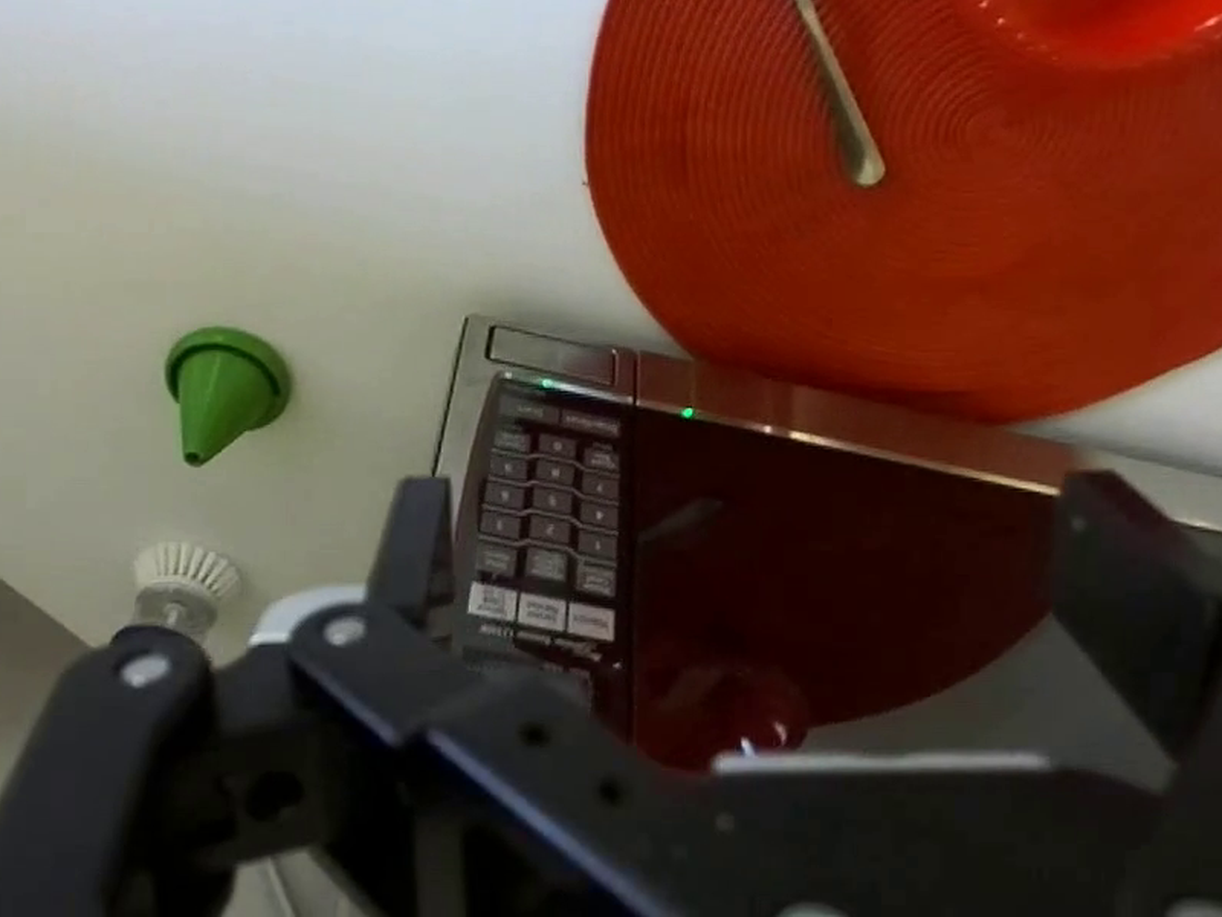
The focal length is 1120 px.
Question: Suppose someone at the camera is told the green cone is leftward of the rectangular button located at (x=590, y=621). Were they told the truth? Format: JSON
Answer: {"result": "yes"}

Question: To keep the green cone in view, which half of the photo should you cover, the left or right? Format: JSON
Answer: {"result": "right"}

